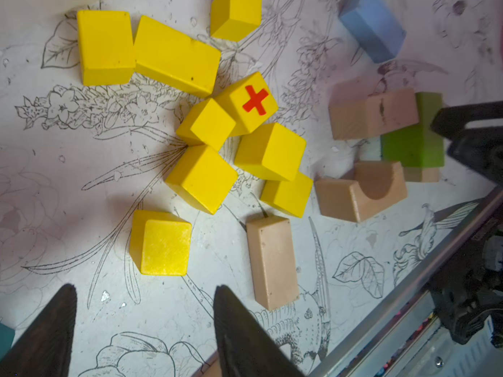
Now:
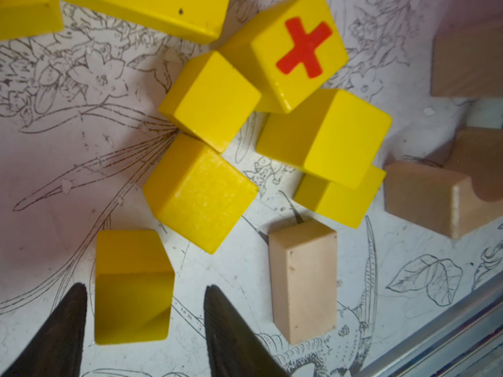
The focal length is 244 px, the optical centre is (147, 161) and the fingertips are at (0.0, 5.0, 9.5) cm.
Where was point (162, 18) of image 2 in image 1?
[183, 81]
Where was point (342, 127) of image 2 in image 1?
[280, 143]
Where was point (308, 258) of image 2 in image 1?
[273, 236]
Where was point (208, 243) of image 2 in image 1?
[210, 204]
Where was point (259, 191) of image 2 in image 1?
[238, 191]
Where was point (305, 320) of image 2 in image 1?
[276, 288]
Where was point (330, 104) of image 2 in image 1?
[272, 130]
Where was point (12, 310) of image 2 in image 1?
[68, 269]
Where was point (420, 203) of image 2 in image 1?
[337, 202]
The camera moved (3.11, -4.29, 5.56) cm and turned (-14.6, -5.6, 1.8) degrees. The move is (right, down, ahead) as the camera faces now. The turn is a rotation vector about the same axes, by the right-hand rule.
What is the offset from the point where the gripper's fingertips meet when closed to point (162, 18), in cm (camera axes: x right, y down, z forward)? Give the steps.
In image 1: (183, 81)
Lens distortion: small
With the camera's turn undone = (183, 81) rotated by (14.6, 5.6, -1.8) degrees = (210, 0)
Shift in x = 210 - 162 = 48 px
Pixels from centre = 210 - 147 = 63 px
Depth = (focal length * move right - pixels from centre * move ahead) / shift = (244 * 3.11 - 63 * 5.56) / 48 = (758.84 - 350.28) / 48 = 408.56 / 48 = 8.5 cm
Right of the camera ~ 0.5 cm
Down from the camera ~ -4.7 cm
Offset = (right, down, depth) - fingertips = (0.5, -4.7, 8.5) - (0.0, 5.0, 9.5) = (0.5, -9.7, -1.0) cm
Between the fingers? no
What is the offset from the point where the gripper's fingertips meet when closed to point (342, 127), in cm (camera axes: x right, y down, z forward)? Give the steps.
In image 1: (280, 143)
Lens distortion: small
With the camera's turn undone = (280, 143) rotated by (14.6, 5.6, -1.8) degrees = (320, 69)
Shift in y = 69 - 127 = -58 px
Pixels from centre = 69 - 161 = -92 px
Depth = (focal length * move down - pixels from centre * move ahead) / shift = (244 * (-4.29) - (-92) * 5.56) / (-58) = (-1046.76 - (-511.52)) / (-58) = -535.24 / (-58) = 9.2 cm
Right of the camera = (x - centre x) * depth / focal length = (342 - 147) * 9.2 / 244 = 7.4 cm
Down from the camera = (y - centre y) * depth / focal length = (127 - 161) * 9.2 / 244 = -1.3 cm
Offset = (right, down, depth) - fingertips = (7.4, -1.3, 9.2) - (0.0, 5.0, 9.5) = (7.4, -6.3, -0.3) cm
Between the fingers? no
